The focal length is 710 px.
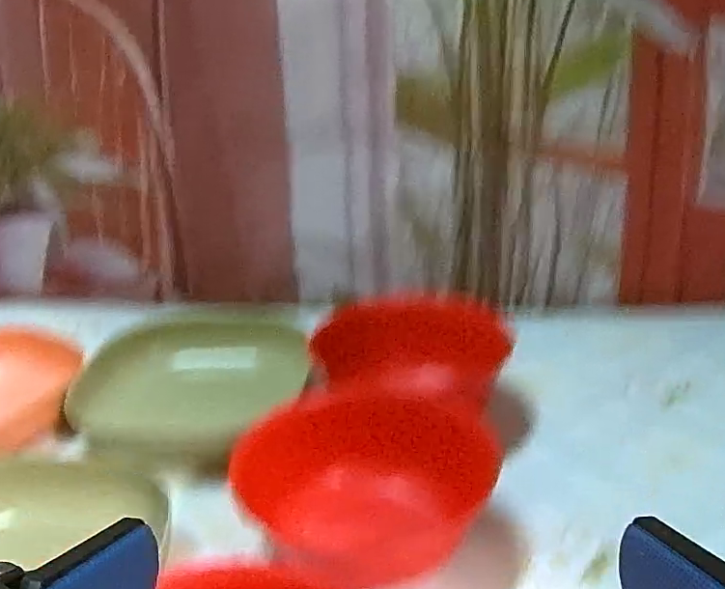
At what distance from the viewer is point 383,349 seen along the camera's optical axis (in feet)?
1.496

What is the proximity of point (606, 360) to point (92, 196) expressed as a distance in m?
0.493

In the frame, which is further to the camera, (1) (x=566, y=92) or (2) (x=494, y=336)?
(1) (x=566, y=92)

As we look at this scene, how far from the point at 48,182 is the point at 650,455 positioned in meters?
0.596

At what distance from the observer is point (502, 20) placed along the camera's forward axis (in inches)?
20.87

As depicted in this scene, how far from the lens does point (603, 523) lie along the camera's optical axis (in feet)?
1.070

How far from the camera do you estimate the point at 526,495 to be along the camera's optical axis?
353mm

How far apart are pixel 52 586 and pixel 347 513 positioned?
258 millimetres

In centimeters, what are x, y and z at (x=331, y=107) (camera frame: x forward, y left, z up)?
(59.3, 2.6, 15.7)

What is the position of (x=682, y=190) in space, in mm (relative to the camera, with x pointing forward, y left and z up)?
(550, -261, 89)

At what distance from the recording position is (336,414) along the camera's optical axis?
35.4cm

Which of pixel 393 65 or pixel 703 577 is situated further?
pixel 393 65

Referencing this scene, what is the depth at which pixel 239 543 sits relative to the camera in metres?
0.335

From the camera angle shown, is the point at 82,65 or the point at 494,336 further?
the point at 82,65

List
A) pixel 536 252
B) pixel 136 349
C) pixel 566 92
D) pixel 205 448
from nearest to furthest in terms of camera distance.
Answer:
pixel 205 448 → pixel 136 349 → pixel 566 92 → pixel 536 252

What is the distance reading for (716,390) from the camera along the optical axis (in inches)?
16.99

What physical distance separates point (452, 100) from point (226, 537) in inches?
15.16

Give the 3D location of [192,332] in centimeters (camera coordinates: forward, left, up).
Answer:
(49.9, 11.9, -2.6)

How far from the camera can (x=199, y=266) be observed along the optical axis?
2.253 feet

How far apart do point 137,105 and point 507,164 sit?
33.2cm

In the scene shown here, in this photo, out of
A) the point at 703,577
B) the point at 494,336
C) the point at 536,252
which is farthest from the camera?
the point at 536,252

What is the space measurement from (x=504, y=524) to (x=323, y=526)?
0.087 metres

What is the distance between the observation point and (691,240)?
0.562 meters
